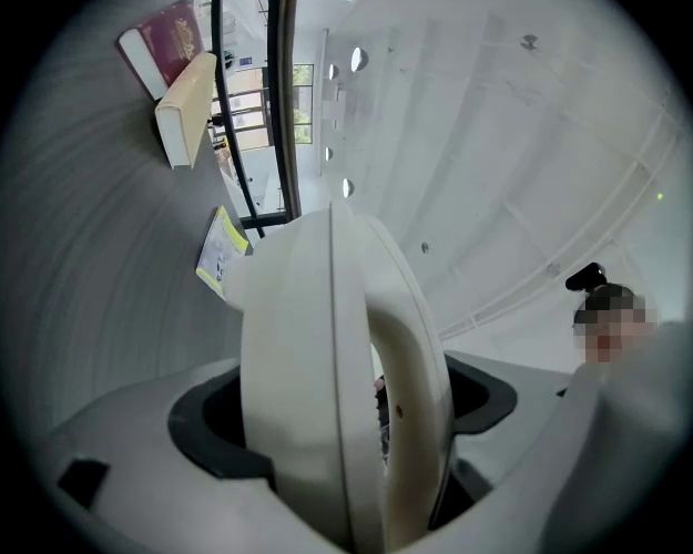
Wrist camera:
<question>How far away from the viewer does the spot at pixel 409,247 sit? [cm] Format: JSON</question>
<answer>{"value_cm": 419.0}</answer>
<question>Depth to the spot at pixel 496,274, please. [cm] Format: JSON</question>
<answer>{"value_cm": 198.2}</answer>
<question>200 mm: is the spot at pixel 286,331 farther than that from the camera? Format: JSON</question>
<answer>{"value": false}</answer>
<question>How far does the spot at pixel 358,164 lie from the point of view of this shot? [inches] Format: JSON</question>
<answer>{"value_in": 201.5}</answer>
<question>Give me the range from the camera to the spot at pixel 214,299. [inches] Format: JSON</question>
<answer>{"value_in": 15.7}</answer>
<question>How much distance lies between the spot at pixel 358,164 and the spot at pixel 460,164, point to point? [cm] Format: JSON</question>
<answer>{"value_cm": 384.4}</answer>
